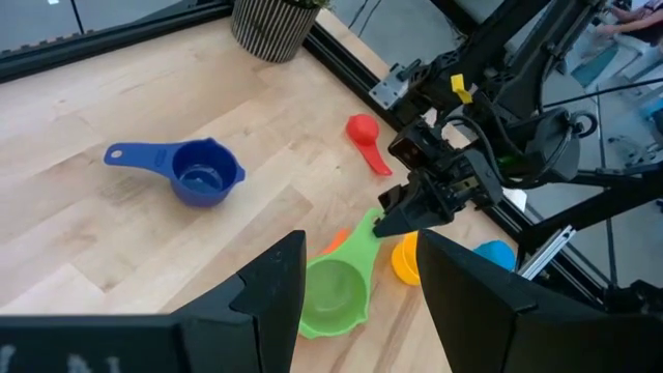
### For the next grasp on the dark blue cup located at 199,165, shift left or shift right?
left

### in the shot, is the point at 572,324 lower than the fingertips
yes

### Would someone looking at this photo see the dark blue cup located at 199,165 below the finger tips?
no

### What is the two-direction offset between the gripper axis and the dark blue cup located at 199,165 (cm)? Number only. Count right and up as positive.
[-18.1, -5.9]

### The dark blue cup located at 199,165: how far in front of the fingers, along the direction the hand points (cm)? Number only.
30.9

